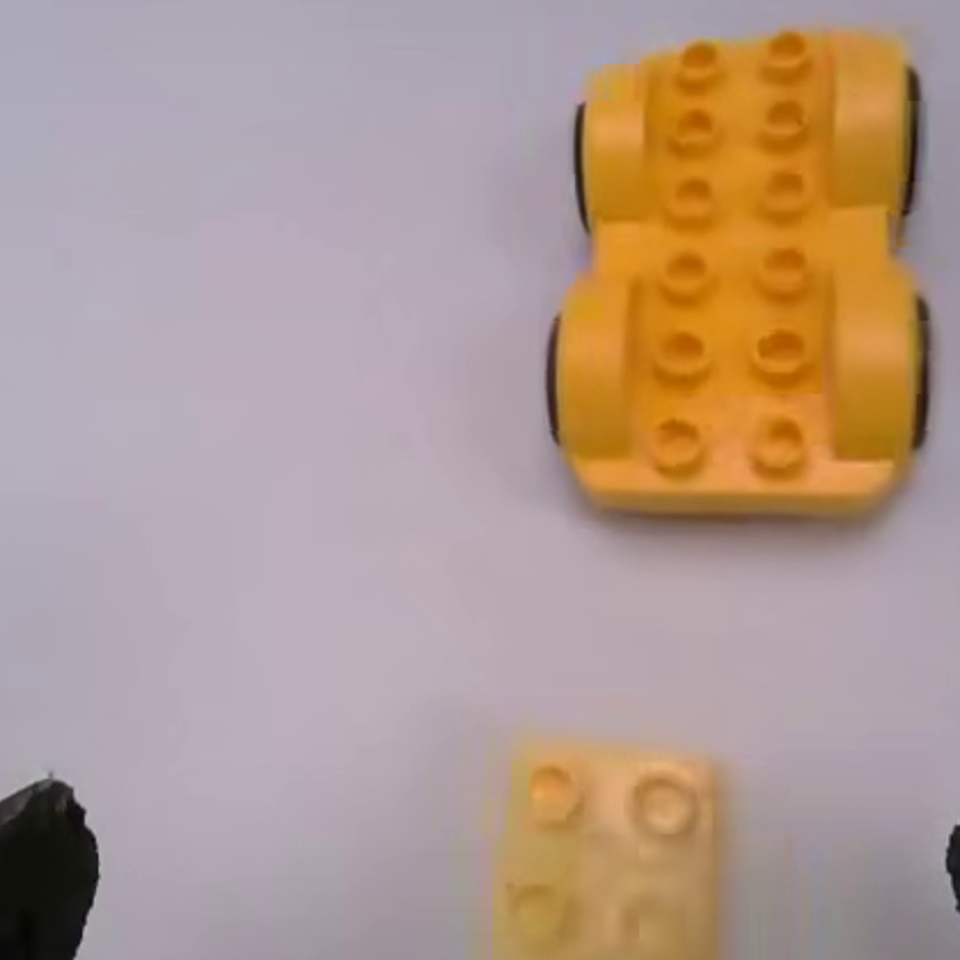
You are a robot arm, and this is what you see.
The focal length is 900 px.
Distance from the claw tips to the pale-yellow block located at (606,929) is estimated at 4 cm.
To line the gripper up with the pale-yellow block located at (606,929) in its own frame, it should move 1 cm right and 3 cm down.
